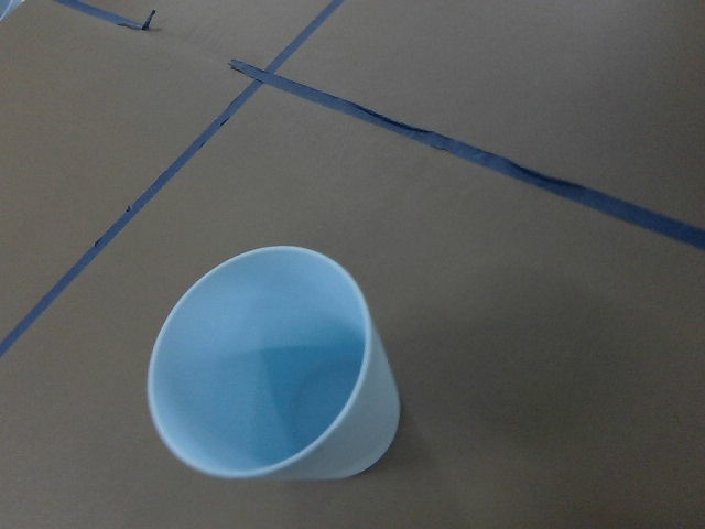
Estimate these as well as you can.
**Which is more close to camera, the spot at pixel (80, 211) or the spot at pixel (97, 96)?**
the spot at pixel (80, 211)

**how much further is the spot at pixel (108, 177) than the spot at pixel (462, 272) from the cam**
11.8 centimeters

**i need the depth for the spot at pixel (112, 227)**
33.8 centimeters

**Tell me the distance from the viewpoint to the spot at pixel (227, 492).**
22.9 centimeters

